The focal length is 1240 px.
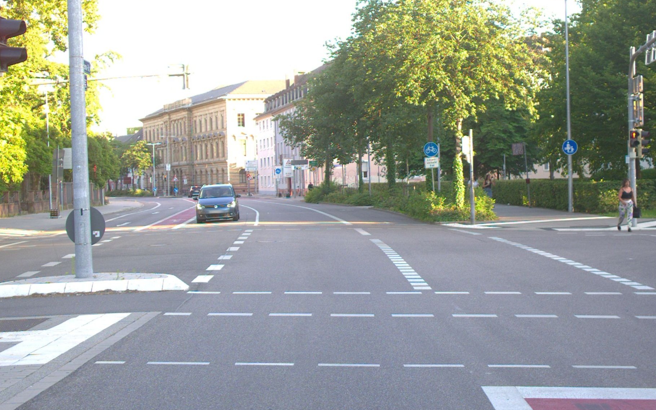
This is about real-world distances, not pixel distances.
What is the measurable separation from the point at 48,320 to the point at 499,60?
103ft

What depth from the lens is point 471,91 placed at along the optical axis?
147ft

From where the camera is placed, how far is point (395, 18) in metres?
51.3

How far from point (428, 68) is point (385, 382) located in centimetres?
3448

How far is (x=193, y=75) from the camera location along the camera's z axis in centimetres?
4375

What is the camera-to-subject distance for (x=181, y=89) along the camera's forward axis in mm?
43774

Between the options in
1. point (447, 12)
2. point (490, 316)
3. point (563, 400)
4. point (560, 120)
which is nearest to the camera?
point (563, 400)

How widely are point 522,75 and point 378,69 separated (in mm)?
7429

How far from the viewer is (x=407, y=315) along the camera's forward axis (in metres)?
14.2

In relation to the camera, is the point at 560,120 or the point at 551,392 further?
the point at 560,120

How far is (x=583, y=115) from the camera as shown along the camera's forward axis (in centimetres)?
5479

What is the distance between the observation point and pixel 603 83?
47.9 meters

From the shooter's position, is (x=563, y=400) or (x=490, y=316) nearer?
(x=563, y=400)

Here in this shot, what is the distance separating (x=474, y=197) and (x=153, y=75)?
12.6 m

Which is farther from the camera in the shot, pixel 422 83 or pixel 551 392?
pixel 422 83

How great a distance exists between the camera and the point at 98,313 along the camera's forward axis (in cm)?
1471

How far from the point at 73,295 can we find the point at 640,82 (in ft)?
112

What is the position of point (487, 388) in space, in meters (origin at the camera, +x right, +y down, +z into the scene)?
(1.19, 1.36, 9.23)

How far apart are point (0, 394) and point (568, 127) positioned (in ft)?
162

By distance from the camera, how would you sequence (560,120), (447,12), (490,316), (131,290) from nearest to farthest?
(490,316)
(131,290)
(447,12)
(560,120)

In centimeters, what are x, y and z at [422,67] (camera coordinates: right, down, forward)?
(338, -485, 4395)

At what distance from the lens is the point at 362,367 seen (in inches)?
400

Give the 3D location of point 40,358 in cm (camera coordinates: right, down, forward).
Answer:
(-248, 132, 1072)
